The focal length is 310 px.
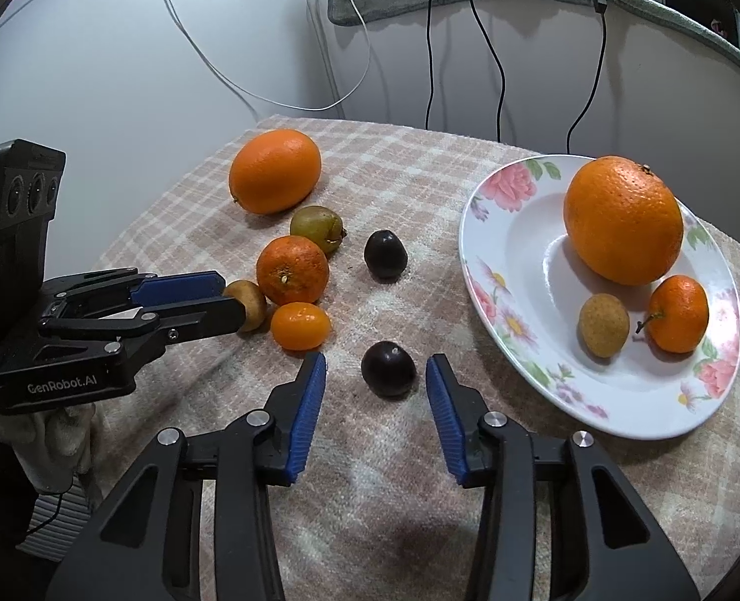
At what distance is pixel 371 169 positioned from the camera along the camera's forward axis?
242 millimetres

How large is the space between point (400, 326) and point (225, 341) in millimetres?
101

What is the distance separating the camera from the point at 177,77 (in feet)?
0.87

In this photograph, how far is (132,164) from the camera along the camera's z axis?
0.915 feet

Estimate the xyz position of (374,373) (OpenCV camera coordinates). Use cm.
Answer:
(0.2, 3.0, 12.5)

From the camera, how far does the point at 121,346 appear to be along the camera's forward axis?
83mm

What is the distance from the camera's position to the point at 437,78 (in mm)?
375

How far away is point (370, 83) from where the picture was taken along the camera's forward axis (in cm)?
44.6

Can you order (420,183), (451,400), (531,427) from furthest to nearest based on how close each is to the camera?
1. (420,183)
2. (531,427)
3. (451,400)

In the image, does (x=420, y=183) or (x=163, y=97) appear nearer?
(x=420, y=183)

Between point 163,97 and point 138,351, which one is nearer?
point 138,351

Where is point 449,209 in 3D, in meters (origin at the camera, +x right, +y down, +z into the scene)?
(0.054, -0.062, 0.196)

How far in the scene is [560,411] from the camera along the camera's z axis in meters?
0.11

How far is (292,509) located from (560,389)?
0.12 metres

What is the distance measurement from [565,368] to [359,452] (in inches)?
3.53

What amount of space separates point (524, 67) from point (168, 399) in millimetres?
514

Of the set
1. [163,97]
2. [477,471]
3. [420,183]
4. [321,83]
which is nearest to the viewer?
[477,471]

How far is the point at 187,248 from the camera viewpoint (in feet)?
0.76

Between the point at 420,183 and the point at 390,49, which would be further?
the point at 390,49

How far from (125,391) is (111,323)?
0.101 feet

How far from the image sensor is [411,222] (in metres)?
0.20

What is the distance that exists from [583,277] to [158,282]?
0.783 feet

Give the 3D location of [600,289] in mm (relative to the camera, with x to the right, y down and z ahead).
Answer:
(124, -4, 131)
